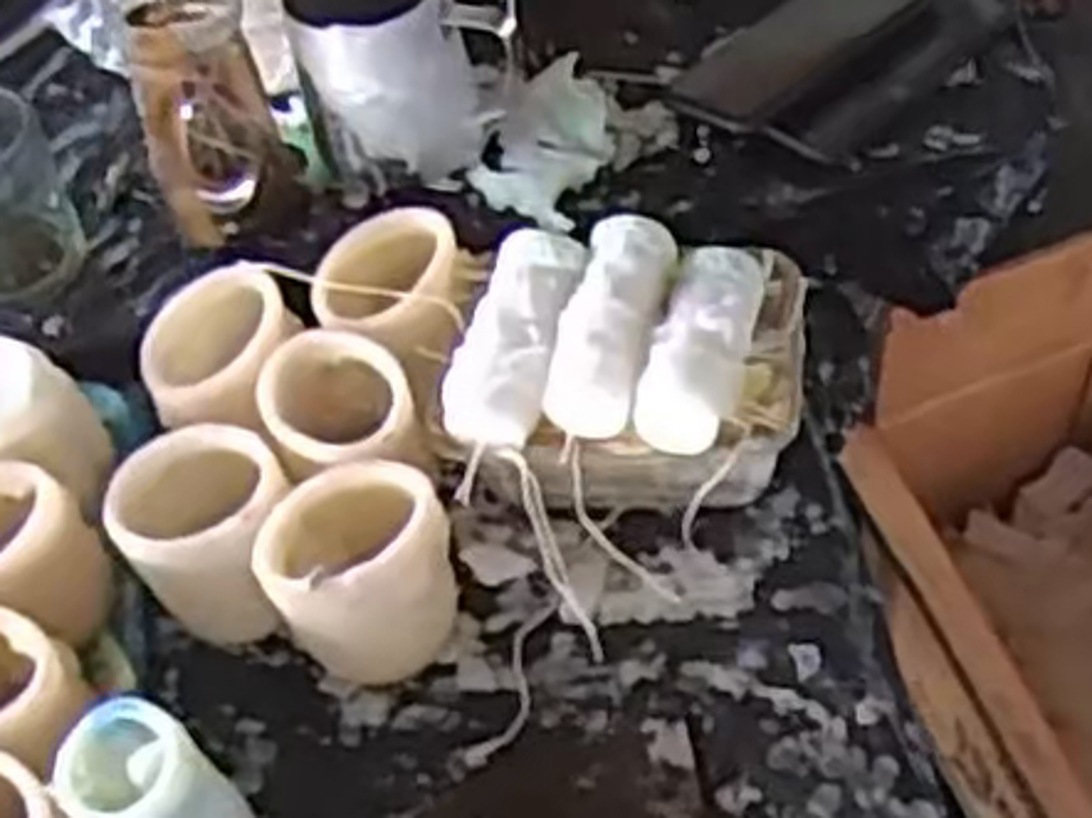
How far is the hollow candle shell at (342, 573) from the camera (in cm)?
72.4
